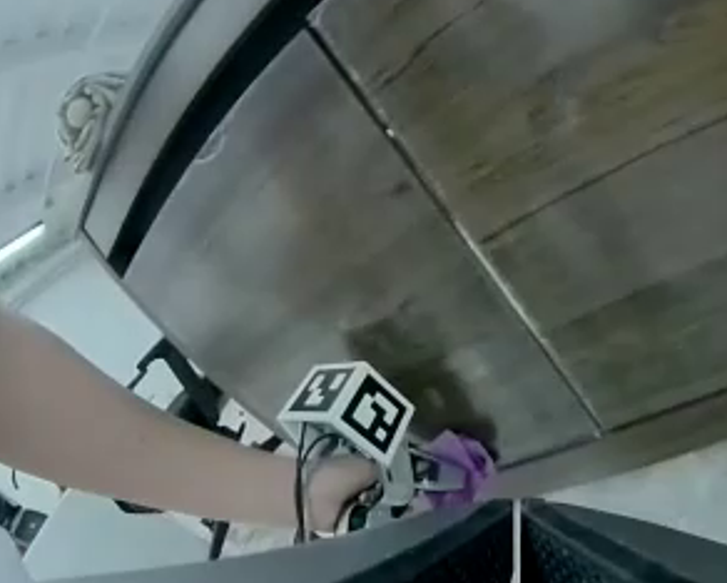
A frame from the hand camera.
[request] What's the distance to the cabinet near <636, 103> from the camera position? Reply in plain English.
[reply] 177mm.
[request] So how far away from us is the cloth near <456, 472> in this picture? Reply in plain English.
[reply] 360mm.
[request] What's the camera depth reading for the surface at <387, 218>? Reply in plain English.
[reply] About 292mm from the camera.
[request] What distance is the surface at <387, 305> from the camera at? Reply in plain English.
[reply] 335mm, roughly.
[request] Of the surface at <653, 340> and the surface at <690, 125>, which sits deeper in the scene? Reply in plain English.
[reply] the surface at <653, 340>
